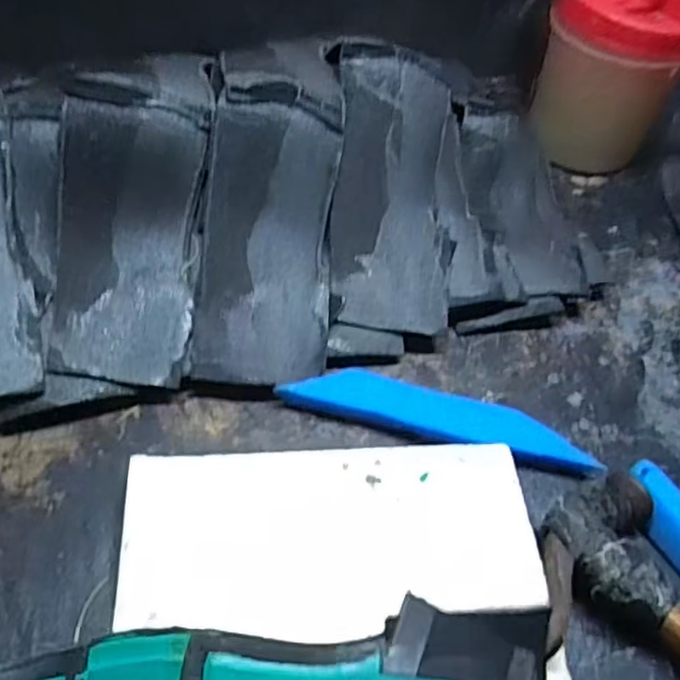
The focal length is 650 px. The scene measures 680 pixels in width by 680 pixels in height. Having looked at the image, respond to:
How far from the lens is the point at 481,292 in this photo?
0.460 metres

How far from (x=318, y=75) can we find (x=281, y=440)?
0.241 m

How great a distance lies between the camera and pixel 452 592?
338mm

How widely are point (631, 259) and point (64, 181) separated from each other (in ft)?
1.401

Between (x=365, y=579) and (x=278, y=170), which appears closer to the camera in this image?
(x=365, y=579)

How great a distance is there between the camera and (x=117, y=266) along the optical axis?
0.417 m

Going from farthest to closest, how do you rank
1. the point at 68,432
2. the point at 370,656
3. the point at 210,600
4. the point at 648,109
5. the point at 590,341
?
the point at 648,109 → the point at 590,341 → the point at 68,432 → the point at 210,600 → the point at 370,656

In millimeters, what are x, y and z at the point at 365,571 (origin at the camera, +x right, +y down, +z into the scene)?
(13, 122, 345)

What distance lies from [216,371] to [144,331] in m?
0.052

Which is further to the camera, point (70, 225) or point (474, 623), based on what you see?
point (70, 225)

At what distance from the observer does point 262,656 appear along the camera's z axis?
286 millimetres

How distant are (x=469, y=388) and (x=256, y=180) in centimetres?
19.8

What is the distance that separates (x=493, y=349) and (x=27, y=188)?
328 mm

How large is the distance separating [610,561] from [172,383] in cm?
26.8

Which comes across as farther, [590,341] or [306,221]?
[590,341]

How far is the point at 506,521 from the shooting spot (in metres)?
0.363

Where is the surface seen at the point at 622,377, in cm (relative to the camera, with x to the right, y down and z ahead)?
(19.8, 2.6, 45.8)

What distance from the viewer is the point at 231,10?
0.594 metres

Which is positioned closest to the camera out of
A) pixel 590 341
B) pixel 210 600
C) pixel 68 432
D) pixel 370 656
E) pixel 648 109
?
pixel 370 656

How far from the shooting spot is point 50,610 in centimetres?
33.8

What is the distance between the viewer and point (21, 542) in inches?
14.07

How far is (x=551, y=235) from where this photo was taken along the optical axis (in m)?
0.518

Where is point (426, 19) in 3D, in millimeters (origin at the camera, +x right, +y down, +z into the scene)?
(87, -323, 659)
